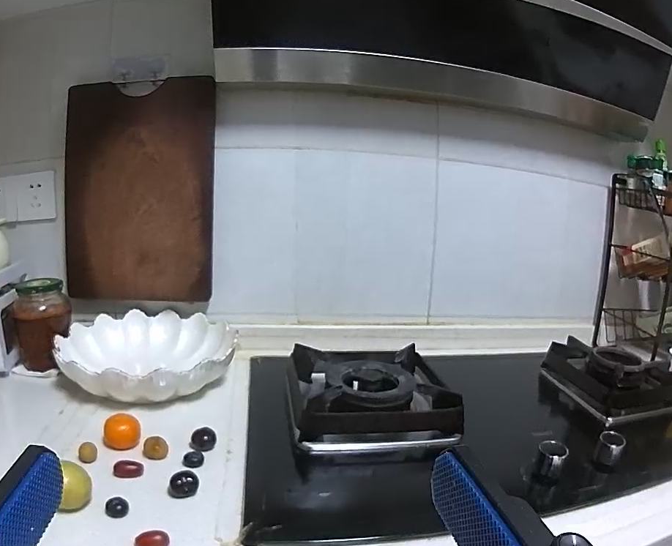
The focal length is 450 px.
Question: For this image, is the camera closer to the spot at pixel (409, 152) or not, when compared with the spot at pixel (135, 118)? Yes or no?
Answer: No

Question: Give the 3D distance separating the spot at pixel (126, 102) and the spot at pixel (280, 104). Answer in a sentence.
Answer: The spot at pixel (126, 102) and the spot at pixel (280, 104) sit about 10.5 inches from each other.

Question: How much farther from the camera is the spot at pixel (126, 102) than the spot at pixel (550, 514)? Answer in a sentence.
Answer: Along the optical axis, the spot at pixel (126, 102) is offset behind the spot at pixel (550, 514) by 11.5 inches.

